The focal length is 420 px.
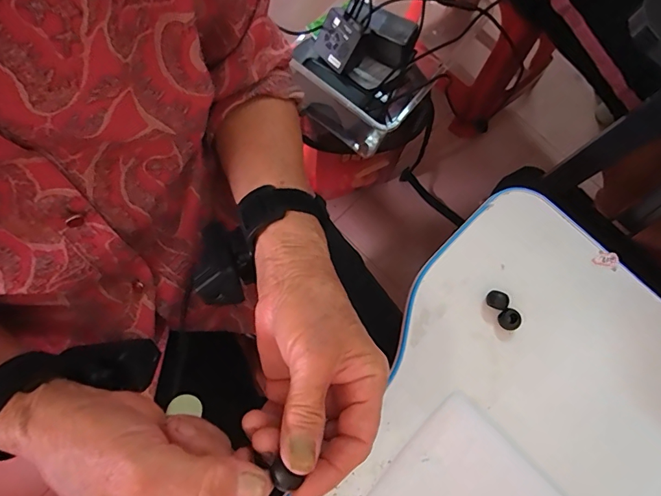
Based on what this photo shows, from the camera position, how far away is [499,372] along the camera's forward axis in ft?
1.104

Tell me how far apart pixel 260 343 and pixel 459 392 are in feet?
0.549

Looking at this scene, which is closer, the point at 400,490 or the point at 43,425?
the point at 43,425

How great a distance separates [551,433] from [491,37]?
3.968 feet

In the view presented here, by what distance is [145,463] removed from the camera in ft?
0.637

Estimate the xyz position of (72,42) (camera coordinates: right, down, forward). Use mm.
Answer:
(-119, -95, 196)

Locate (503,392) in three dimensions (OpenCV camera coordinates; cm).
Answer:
(13.9, 11.6, 33.3)

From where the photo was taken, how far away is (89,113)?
0.752ft

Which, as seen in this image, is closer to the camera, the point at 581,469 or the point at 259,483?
the point at 259,483

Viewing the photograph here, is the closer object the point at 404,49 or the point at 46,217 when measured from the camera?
the point at 46,217

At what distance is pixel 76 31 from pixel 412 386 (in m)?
0.308

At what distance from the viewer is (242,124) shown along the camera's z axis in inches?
13.14

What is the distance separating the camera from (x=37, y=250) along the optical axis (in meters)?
0.280

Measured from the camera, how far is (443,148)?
115.9cm

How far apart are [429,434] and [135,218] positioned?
0.896 ft

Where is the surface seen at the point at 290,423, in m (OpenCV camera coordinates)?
(-0.021, 0.093, 0.222)

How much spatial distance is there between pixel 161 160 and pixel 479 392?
0.995 ft

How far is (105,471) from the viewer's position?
195 millimetres

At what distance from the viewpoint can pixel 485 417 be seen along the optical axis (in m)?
0.325

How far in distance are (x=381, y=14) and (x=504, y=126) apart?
588 millimetres

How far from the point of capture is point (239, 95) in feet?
1.076

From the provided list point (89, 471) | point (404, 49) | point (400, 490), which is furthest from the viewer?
point (404, 49)

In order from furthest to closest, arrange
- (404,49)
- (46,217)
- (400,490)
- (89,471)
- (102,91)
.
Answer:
(404,49) > (400,490) > (46,217) > (102,91) > (89,471)
